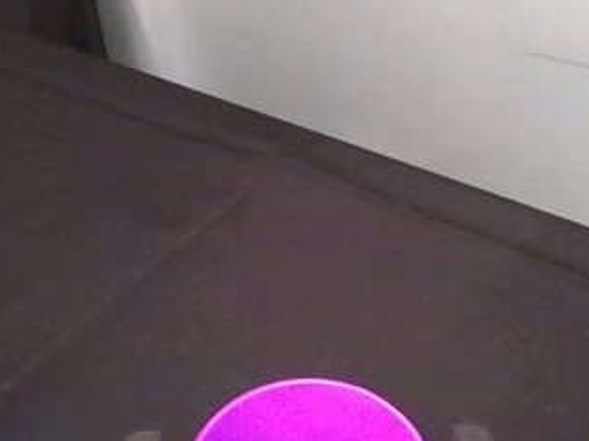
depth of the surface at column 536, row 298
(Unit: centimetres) Around 36.3 centimetres.
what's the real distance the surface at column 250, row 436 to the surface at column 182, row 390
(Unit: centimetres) Around 14.8 centimetres.
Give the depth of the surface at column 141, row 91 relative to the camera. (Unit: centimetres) Around 55.6 centimetres.
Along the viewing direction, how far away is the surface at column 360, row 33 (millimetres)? Around 765 millimetres.
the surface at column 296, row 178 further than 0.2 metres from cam Yes.
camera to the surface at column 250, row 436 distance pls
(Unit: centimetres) Around 19.1 centimetres.
